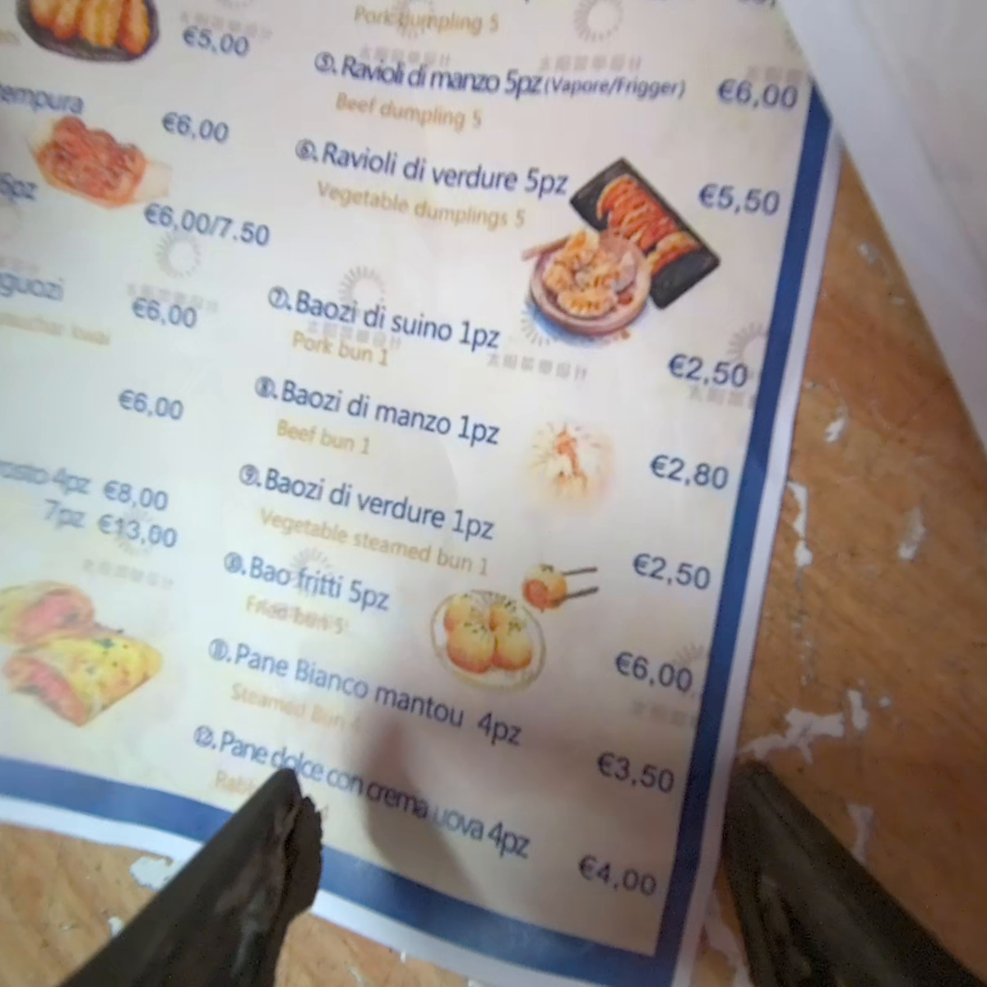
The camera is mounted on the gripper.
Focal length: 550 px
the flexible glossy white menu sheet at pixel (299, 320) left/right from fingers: left 46 millimeters
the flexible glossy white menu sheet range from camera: 113 millimeters
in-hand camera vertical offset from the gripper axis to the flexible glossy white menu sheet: up 65 millimeters
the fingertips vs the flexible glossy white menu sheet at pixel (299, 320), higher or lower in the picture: lower
